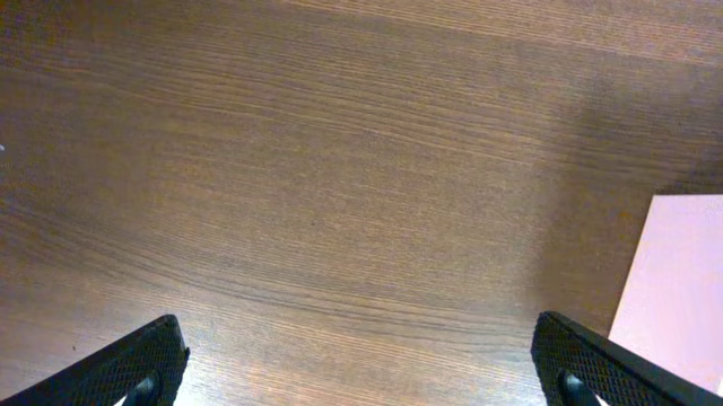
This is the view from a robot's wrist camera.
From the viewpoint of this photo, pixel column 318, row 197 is 327 millimetres away.
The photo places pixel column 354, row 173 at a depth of 325 millimetres.
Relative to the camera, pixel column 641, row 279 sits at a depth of 306 millimetres.
